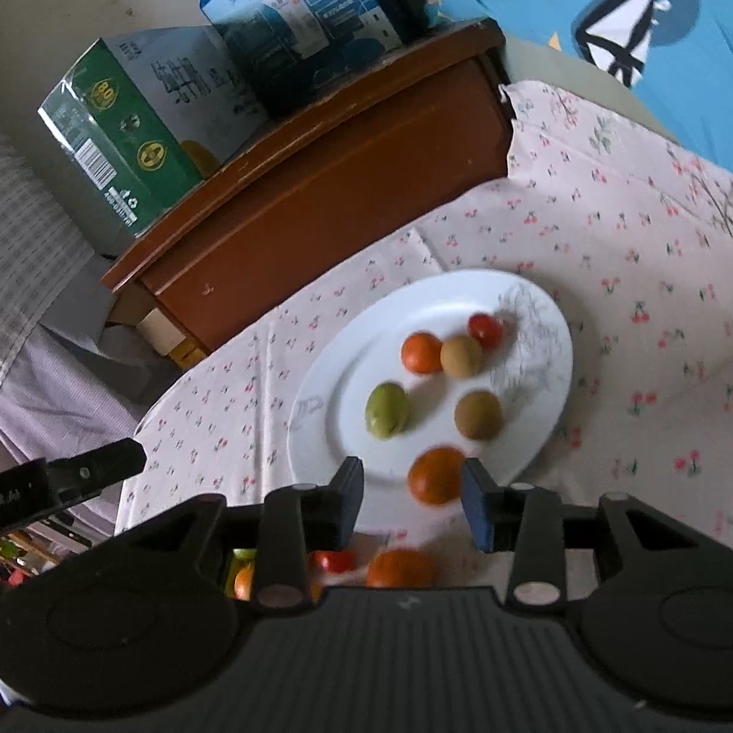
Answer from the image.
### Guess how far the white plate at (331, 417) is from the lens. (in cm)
I'd estimate 30.9 cm.

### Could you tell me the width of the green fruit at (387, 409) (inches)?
Just about 1.1 in.

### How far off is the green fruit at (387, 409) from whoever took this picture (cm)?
26.0 cm from the camera.

